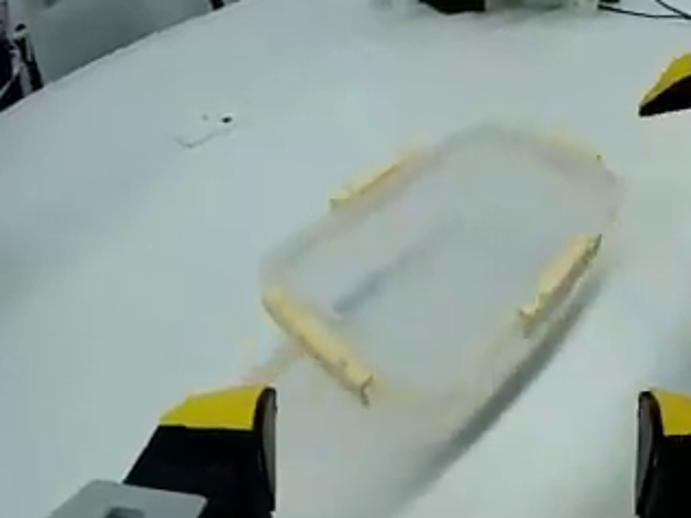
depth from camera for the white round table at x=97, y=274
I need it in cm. 33.4 cm.
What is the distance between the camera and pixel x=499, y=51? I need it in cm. 51.8 cm.
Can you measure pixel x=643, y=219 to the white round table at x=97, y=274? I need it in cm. 41.4 cm.
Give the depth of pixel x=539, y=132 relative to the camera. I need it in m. 0.375 m.
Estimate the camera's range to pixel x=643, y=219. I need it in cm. 27.4 cm.
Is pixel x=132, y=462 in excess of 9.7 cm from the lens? Yep.
